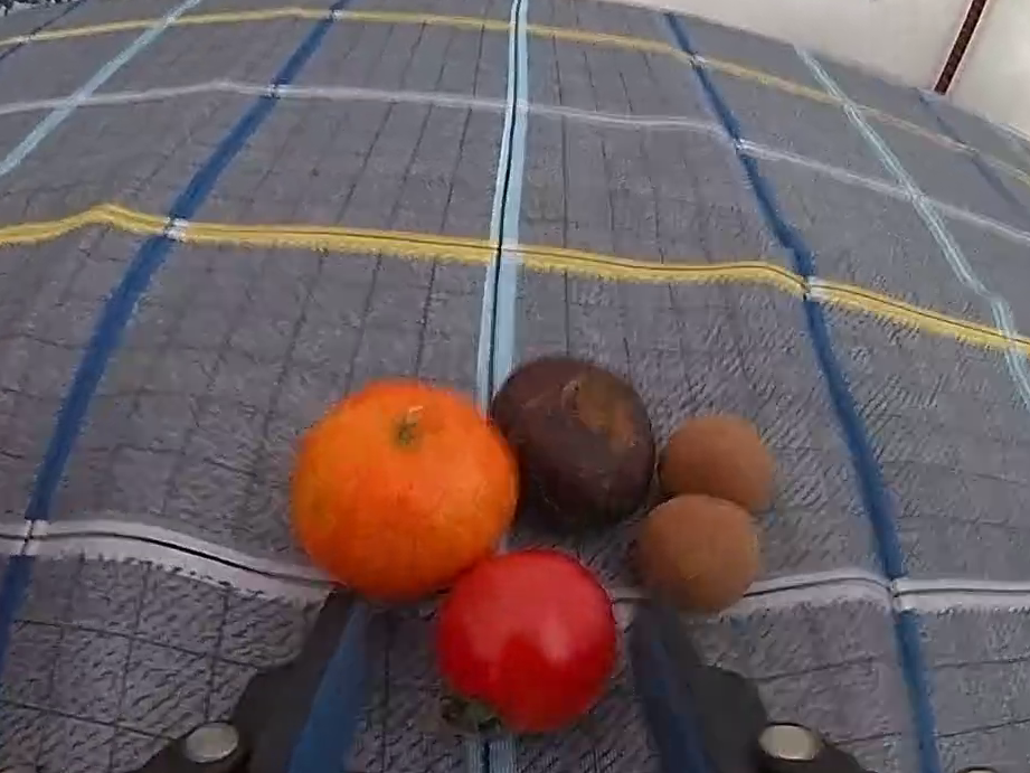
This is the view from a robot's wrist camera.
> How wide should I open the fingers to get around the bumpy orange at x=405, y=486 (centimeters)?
About 4.0 cm.
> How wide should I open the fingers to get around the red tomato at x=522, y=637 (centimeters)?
About 3.0 cm.
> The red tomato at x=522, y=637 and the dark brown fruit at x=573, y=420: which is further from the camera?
The dark brown fruit.
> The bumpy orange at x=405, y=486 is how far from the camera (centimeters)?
About 11.3 cm.
